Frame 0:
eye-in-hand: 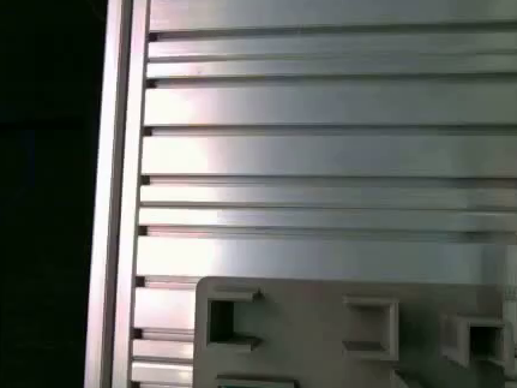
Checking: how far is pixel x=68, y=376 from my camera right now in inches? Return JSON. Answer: {"answer_in": 48.8}
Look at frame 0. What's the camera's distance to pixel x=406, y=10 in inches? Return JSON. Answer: {"answer_in": 14.5}
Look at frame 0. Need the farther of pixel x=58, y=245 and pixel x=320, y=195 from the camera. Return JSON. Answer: {"answer": "pixel x=58, y=245"}
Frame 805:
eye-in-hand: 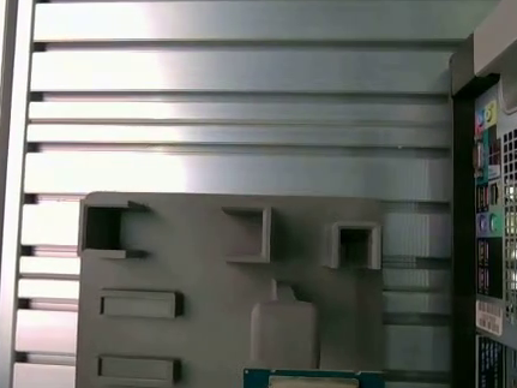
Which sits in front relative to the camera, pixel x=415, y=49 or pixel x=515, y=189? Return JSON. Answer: {"answer": "pixel x=515, y=189"}
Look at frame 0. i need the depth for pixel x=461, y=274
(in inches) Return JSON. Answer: {"answer_in": 13.5}
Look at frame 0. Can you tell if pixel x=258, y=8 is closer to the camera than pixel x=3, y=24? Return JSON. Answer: {"answer": true}
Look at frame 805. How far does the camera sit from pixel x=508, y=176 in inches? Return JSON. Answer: {"answer_in": 11.0}
